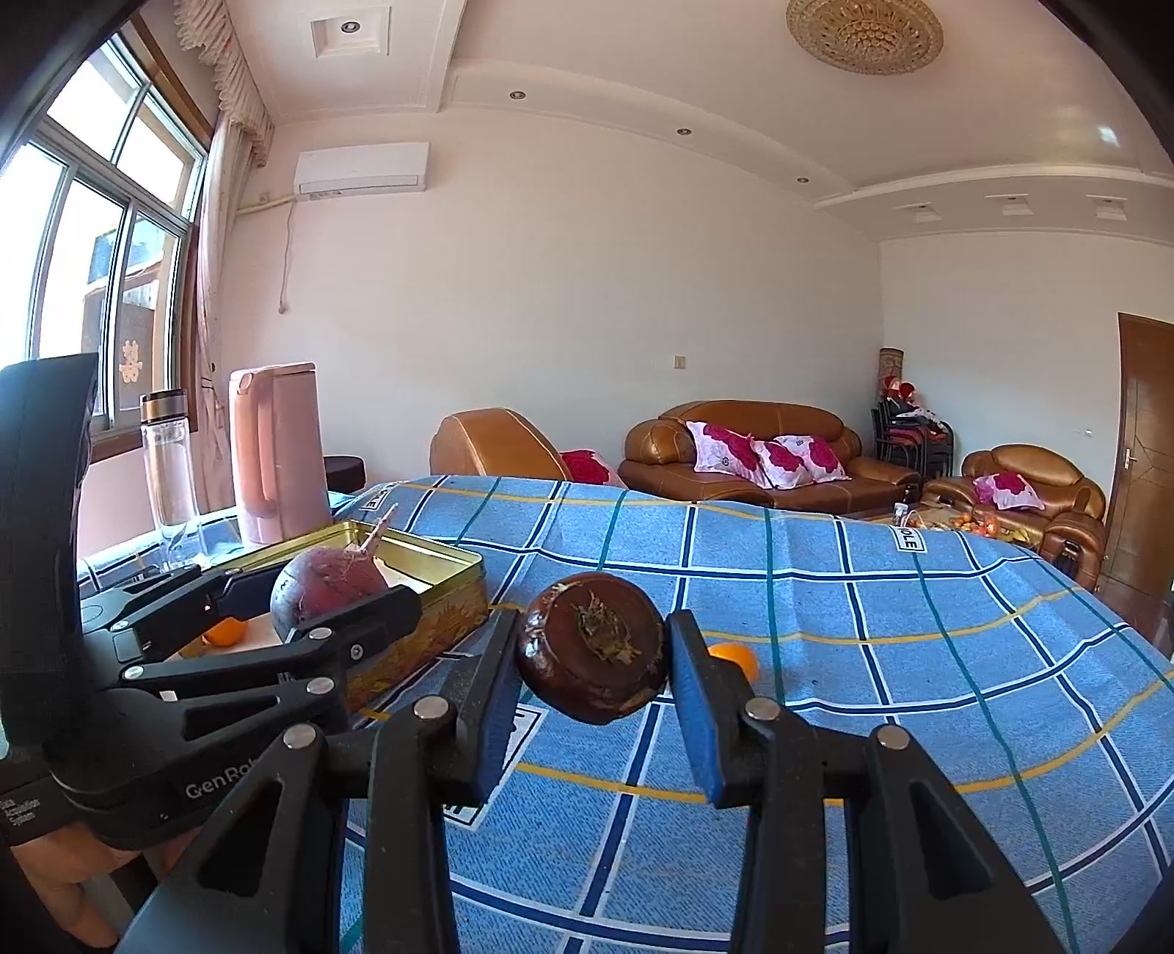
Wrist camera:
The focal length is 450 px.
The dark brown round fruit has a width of 4 cm.
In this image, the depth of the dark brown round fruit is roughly 10 cm.
